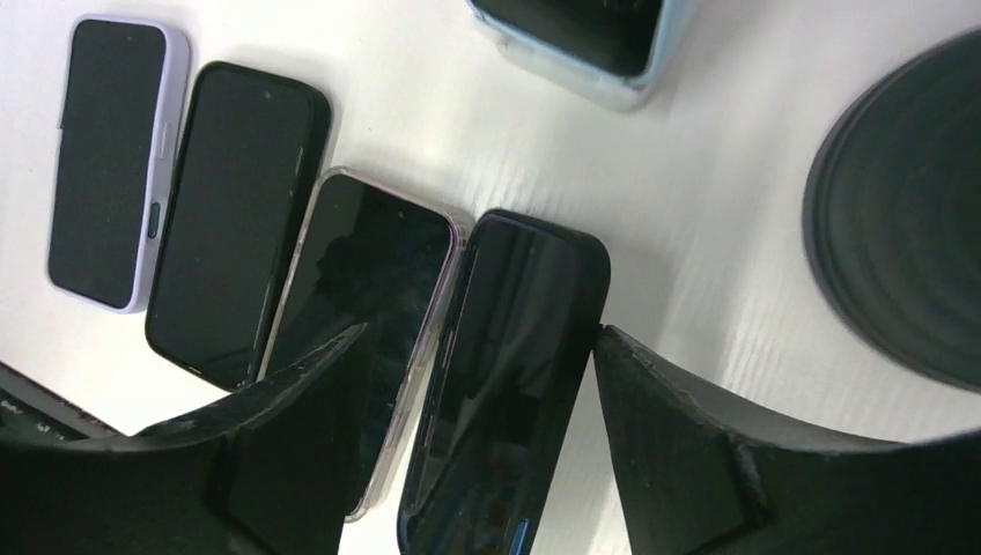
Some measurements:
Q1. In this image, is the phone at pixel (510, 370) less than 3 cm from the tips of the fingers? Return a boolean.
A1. True

